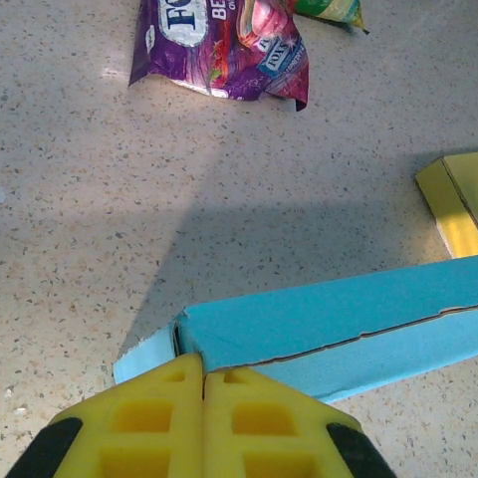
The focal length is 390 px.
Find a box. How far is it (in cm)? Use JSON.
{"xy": [343, 338], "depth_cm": 11.5}
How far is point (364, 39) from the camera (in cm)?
40.4
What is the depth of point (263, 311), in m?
0.12
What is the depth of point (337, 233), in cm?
29.7
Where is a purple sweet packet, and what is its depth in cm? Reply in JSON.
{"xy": [223, 49], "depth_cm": 28.9}
